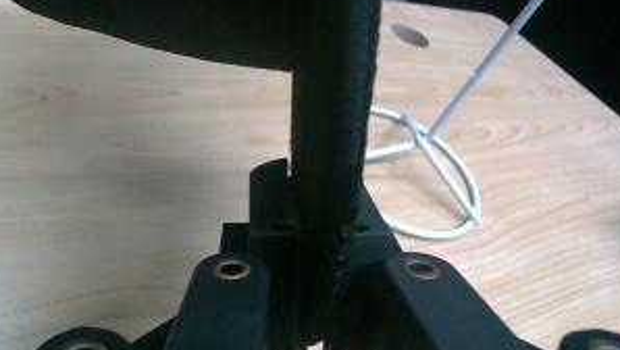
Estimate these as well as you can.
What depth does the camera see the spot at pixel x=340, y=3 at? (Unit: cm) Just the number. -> 6.1
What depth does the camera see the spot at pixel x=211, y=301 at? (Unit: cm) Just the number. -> 6.5
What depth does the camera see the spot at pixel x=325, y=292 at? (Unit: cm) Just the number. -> 8.1
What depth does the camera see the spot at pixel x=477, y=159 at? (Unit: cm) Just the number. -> 41.0
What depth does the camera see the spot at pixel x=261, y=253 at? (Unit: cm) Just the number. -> 8.0
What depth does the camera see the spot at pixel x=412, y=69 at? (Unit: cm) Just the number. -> 49.3
